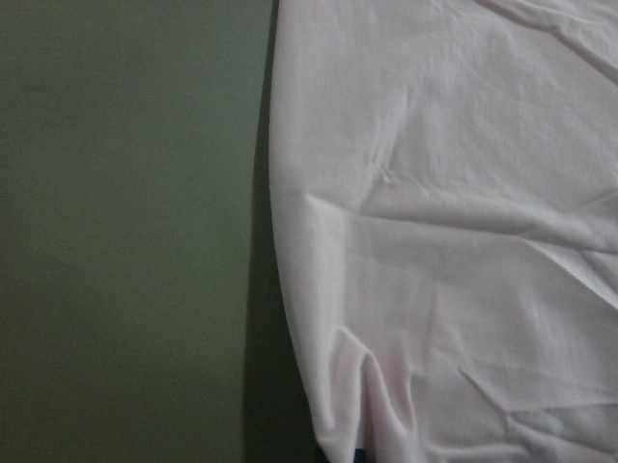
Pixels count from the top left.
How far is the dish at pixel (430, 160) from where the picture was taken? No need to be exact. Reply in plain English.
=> I'd need a view that shows the dish, and this one doesn't.
6.8 centimetres — is point (67, 96) closer than that to the camera? Return a boolean.
=> false
